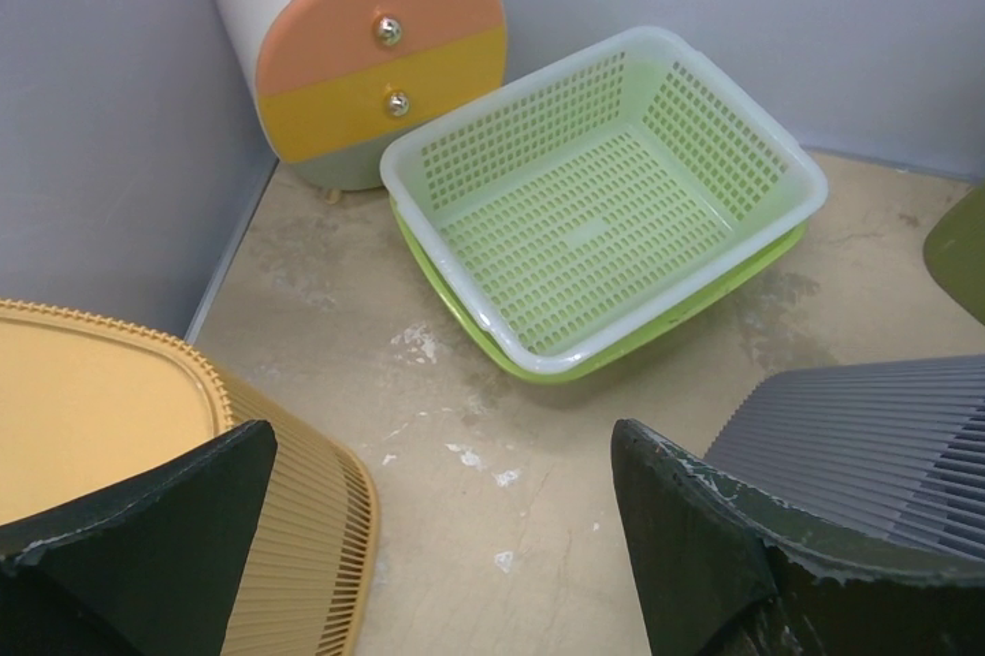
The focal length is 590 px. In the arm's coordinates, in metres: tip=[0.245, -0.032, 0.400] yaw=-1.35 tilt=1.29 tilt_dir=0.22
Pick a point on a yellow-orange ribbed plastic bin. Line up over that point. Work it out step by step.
Yellow-orange ribbed plastic bin: pixel (8, 368)
Where the gripper would land: (452, 560)
Gap right in the picture ≈ -0.186 m
Gap up in the picture ≈ 0.049 m
Picture right, in the arm's axes = (cos(yaw), sin(yaw)) = (cos(-1.35), sin(-1.35)) = (0.219, -0.976)
Picture up, in the arm's axes = (-sin(yaw), cos(yaw)) = (0.976, 0.219)
Move = gap right × picture right + gap up × picture up = -0.186 × (0.219, -0.976) + 0.049 × (0.976, 0.219) = (0.007, 0.192) m
Goal = tip + move = (0.245, -0.032) + (0.007, 0.192) = (0.252, 0.160) m
Length of the move = √(0.007² + 0.192²) = 0.192 m
Lined up before moving (within 0.02 m)? 0.192 ≥ 0.02, so no
